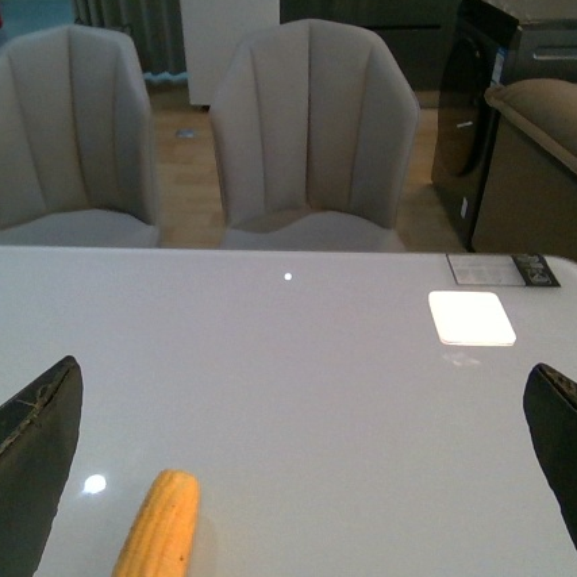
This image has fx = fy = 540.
Prompt: if the hand moves 80mm straight ahead, does it still fall short of the corn at <157, 549>
(yes/no)
Response: yes

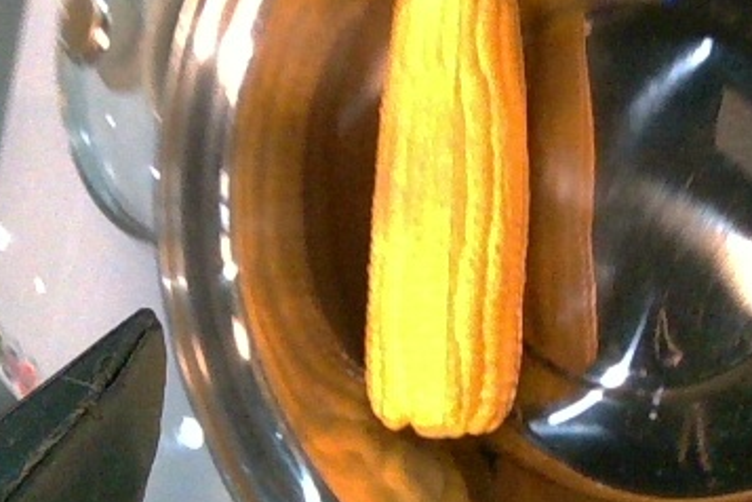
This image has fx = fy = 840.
Prompt: if the hand moves 60mm straight ahead, does it still fall short of the corn at <451, 167>
(yes/no)
Response: yes

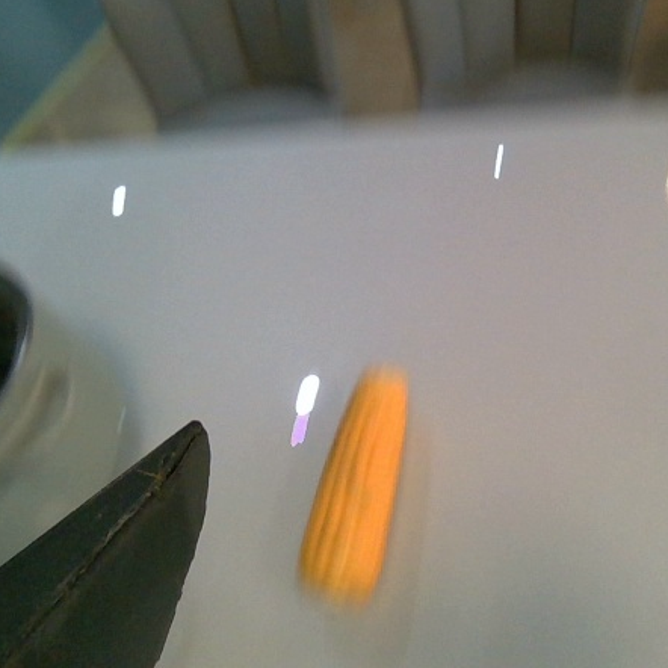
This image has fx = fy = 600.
Prompt: if the hand moves 200mm straight ahead, does it still fall short of the corn at <343, 543>
(yes/no)
Response: no

